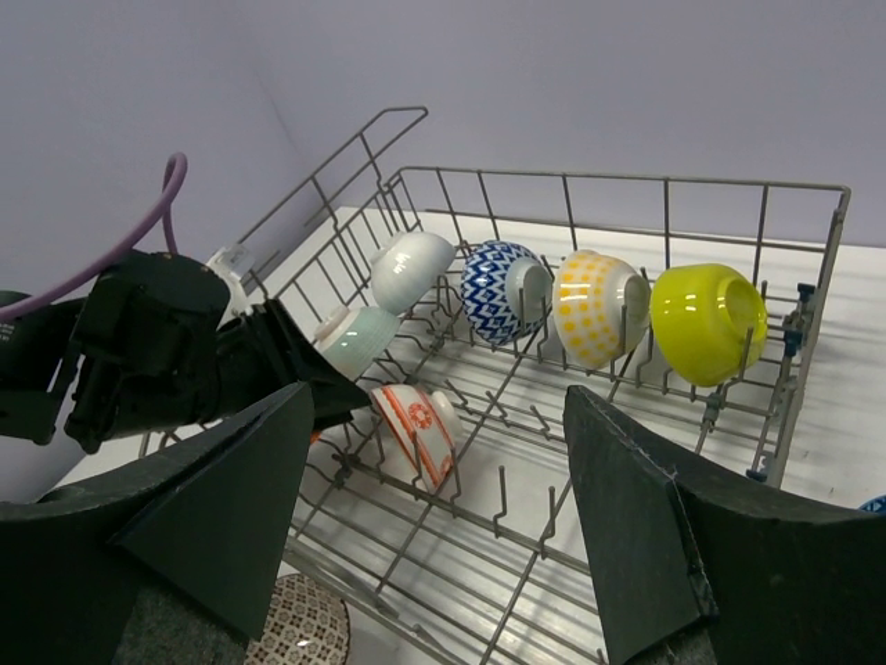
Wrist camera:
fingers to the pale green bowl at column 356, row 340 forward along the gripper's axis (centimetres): 27.7
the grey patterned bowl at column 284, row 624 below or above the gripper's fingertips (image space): below
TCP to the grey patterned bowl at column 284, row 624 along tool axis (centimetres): 1.4
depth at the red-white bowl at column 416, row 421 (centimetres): 48.6
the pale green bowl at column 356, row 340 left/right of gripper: left
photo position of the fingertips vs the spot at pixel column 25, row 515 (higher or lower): higher
